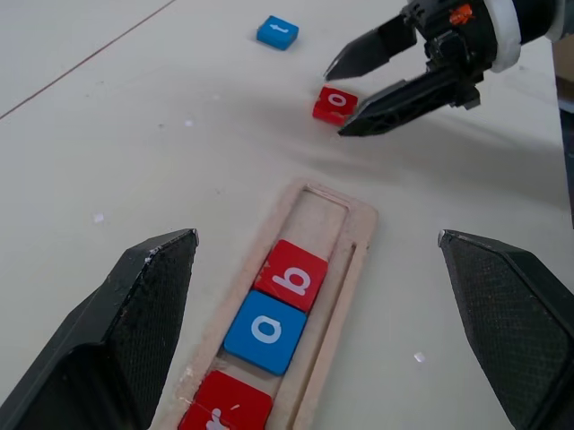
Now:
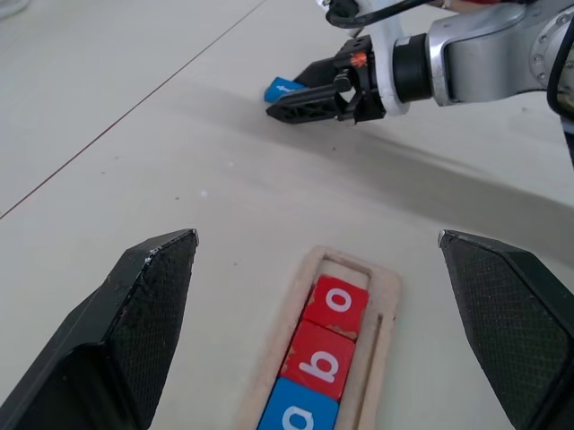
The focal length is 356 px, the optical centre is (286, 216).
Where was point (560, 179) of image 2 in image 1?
[545, 135]
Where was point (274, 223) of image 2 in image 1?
[258, 155]
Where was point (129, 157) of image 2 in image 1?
[115, 83]
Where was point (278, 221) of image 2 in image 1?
[261, 154]
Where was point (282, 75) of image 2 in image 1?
[276, 15]
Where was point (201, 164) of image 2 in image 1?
[187, 95]
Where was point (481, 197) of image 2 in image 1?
[465, 146]
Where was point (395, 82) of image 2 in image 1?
moved
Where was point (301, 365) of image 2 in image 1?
[274, 277]
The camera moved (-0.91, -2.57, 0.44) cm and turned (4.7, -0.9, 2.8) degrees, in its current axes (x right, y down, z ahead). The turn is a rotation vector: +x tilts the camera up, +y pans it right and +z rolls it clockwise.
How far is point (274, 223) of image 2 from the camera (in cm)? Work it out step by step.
Match in image 1: (258, 155)
Lens distortion: small
With the camera's turn undone = (258, 155) rotated by (-4.7, 0.9, -2.8) degrees = (262, 186)
Shift in y = 186 - 223 = -37 px
Pixels from centre = 186 - 216 = -30 px
Depth = (focal length * move down - pixels from centre * move ahead) / shift = (356 * (-2.57) - (-30) * 0.44) / (-37) = (-914.92 - (-13.2)) / (-37) = -901.72 / (-37) = 24.4 cm
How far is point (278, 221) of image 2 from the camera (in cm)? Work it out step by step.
Match in image 1: (261, 154)
Lens distortion: small
With the camera's turn undone = (261, 154) rotated by (-4.7, 0.9, -2.8) degrees = (265, 185)
Shift in y = 185 - 221 = -36 px
Pixels from centre = 185 - 216 = -31 px
Depth = (focal length * move down - pixels from centre * move ahead) / shift = (356 * (-2.57) - (-31) * 0.44) / (-36) = (-914.92 - (-13.64)) / (-36) = -901.28 / (-36) = 25.0 cm
